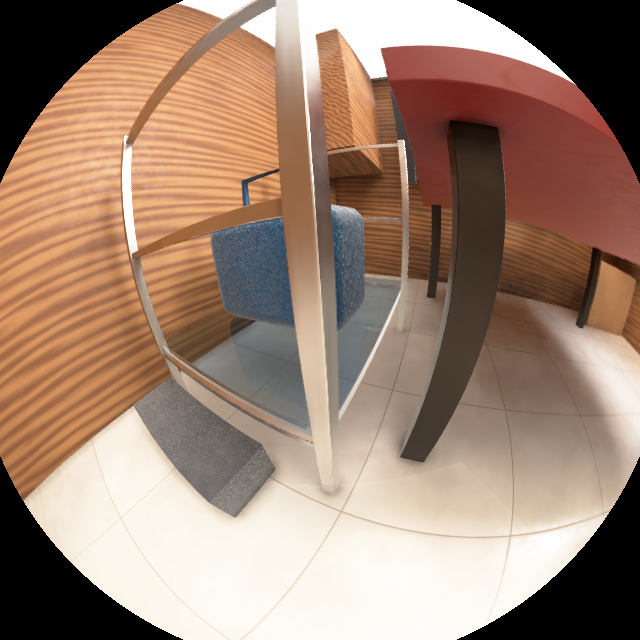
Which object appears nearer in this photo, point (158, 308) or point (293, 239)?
point (293, 239)

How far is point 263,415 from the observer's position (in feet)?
1.14

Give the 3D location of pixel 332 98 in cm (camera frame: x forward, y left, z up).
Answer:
(80.0, -8.0, 141.9)

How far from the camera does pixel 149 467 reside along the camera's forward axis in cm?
37.8

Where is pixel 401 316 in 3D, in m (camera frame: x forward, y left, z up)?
(1.008, -0.413, 0.018)

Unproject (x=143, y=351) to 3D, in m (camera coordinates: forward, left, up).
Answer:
(0.651, 0.738, -0.132)

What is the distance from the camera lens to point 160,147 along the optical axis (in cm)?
48.0

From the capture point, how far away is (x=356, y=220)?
0.48 meters

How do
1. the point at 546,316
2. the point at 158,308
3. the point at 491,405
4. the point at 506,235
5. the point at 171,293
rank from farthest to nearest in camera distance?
the point at 506,235, the point at 546,316, the point at 171,293, the point at 158,308, the point at 491,405

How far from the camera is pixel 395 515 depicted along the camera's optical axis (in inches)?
11.99

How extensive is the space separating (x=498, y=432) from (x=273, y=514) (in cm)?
68.5

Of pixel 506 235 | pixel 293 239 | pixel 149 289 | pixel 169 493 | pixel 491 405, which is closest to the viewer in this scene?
pixel 293 239

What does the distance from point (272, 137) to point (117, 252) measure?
46.86 inches

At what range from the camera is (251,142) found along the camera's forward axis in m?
0.89

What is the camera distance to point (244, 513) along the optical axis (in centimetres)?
32.3

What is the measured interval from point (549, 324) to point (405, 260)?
139.1 cm

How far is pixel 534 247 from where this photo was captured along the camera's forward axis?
114.8 centimetres

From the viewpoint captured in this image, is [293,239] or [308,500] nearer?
[293,239]

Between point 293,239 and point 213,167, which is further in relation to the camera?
point 213,167

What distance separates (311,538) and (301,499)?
0.11 metres

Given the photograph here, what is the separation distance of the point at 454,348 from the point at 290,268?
0.27 m

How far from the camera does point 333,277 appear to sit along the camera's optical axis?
181mm

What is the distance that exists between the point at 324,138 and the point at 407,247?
84.5 centimetres
